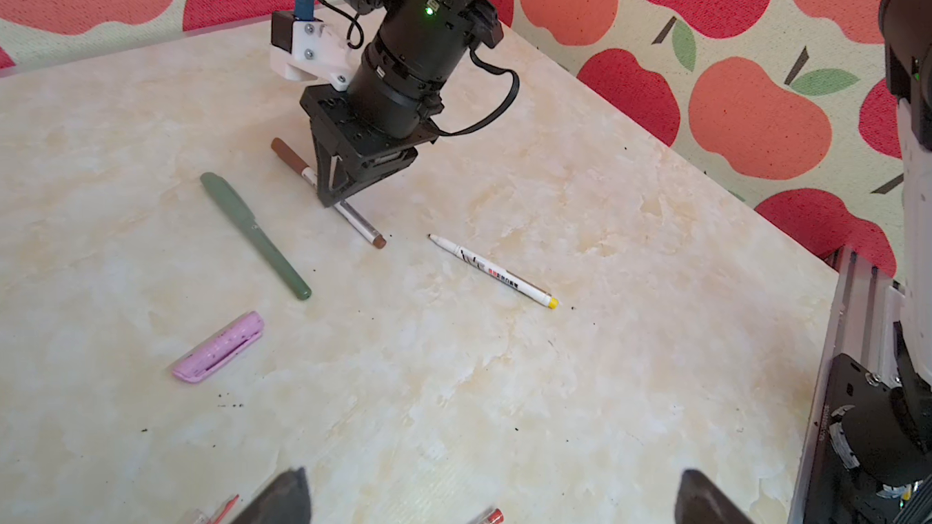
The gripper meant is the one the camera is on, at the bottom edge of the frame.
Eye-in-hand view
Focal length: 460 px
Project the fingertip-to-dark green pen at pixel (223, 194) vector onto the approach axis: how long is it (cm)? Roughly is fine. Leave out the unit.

29

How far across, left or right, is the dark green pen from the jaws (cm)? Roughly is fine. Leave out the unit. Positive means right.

-22

